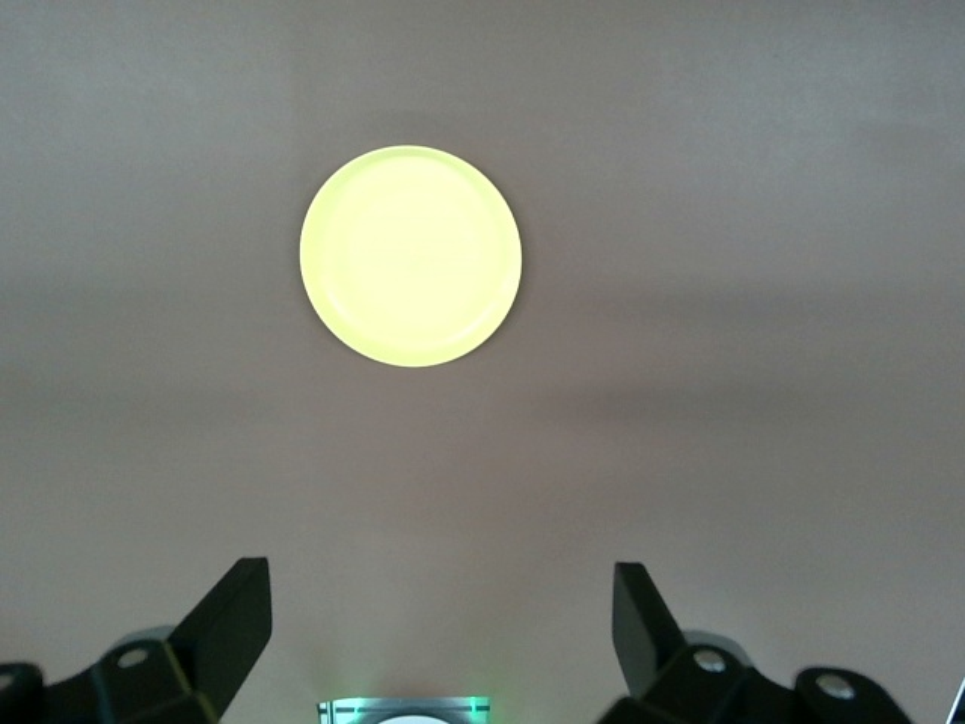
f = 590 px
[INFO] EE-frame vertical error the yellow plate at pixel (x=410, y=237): 12.8 cm up.
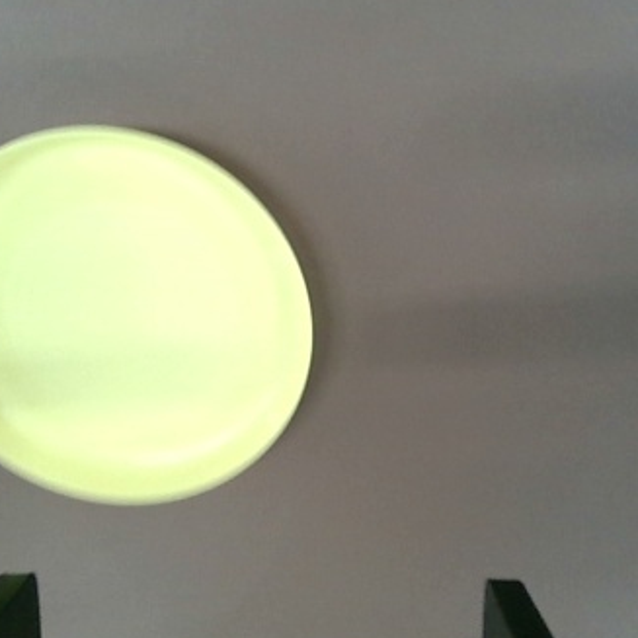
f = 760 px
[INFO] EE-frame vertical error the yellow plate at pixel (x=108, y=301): 4.7 cm up.
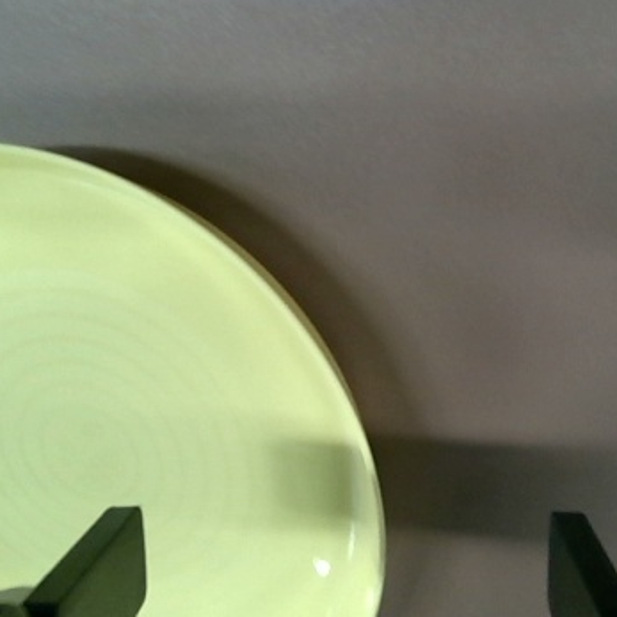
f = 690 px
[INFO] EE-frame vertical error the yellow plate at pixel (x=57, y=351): 3.8 cm up.
